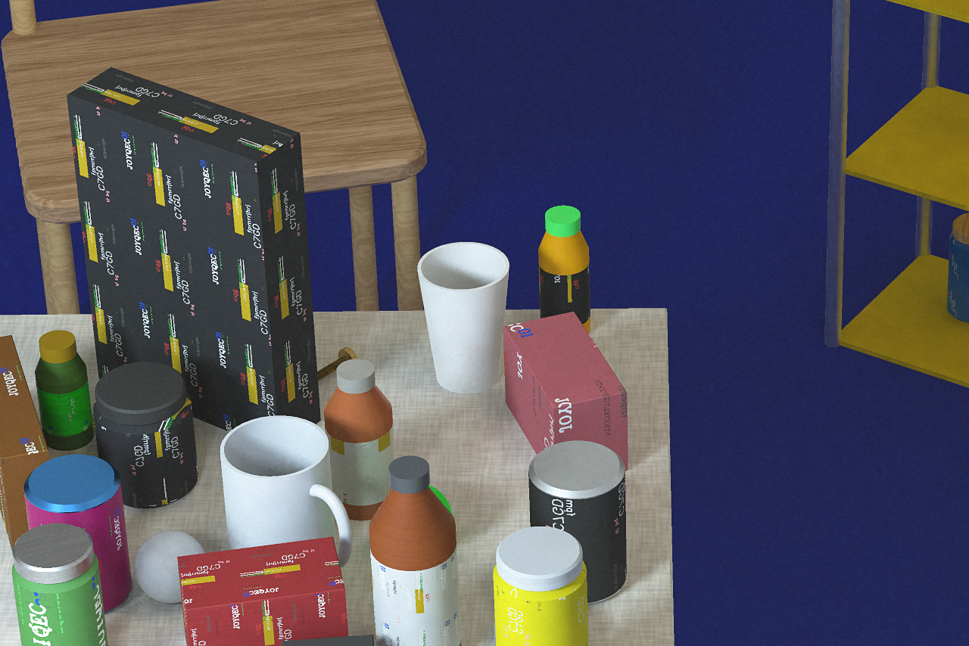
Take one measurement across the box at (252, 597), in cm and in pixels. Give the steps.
Physical size ~ 12.0 cm
Edges: (183, 607), (343, 586)
Apparent size = sqrt((343 - 183)**2 + (607 - 586)**2) = 161 px
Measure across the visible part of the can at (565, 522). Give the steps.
Physical size ~ 7.3 cm
Edges: (530, 523), (625, 521)
Apparent size = sqrt((625 - 530)**2 + (523 - 521)**2) = 95 px
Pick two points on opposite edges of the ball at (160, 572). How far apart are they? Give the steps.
Physical size ~ 5.5 cm
Edges: (150, 596), (180, 532)
Apparent size = sqrt((180 - 150)**2 + (596 - 532)**2) = 71 px
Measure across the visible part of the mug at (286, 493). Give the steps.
Physical size ~ 8.8 cm
Edges: (224, 499), (332, 489)
Apparent size = sqrt((332 - 224)**2 + (499 - 489)**2) = 108 px
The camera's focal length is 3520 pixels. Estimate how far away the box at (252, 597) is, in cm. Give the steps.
Distance = focal length * physical size / apparent size = 3520 * 12.0 / 161 = 262.4 cm
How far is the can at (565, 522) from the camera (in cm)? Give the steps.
Distance = focal length * physical size / apparent size = 3520 * 7.3 / 95 = 270.5 cm
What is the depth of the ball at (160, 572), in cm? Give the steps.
Distance = focal length * physical size / apparent size = 3520 * 5.5 / 71 = 272.7 cm
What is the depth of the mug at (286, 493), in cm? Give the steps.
Distance = focal length * physical size / apparent size = 3520 * 8.8 / 108 = 286.8 cm
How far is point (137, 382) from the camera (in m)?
2.83
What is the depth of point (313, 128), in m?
3.87
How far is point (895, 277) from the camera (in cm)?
442.7
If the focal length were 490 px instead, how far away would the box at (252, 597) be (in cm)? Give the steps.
Distance = focal length * physical size / apparent size = 490 * 12.0 / 161 = 36.5 cm
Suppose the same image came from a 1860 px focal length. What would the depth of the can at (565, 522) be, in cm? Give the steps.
Distance = focal length * physical size / apparent size = 1860 * 7.3 / 95 = 142.9 cm
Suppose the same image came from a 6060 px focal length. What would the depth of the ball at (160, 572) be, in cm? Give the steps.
Distance = focal length * physical size / apparent size = 6060 * 5.5 / 71 = 469.4 cm
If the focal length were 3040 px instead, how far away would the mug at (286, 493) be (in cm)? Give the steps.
Distance = focal length * physical size / apparent size = 3040 * 8.8 / 108 = 247.7 cm
